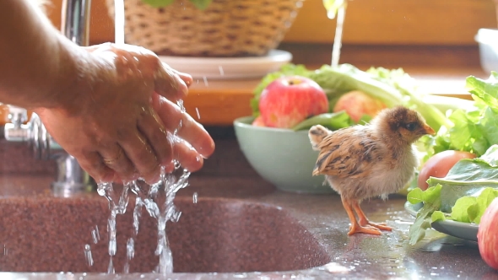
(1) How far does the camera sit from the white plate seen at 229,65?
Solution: 1.41 metres
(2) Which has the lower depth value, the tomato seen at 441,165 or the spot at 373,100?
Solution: the tomato seen at 441,165
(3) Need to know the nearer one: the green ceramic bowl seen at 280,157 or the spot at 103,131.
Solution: the spot at 103,131
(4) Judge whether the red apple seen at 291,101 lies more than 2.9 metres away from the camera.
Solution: no
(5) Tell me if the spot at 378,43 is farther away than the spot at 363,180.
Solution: yes
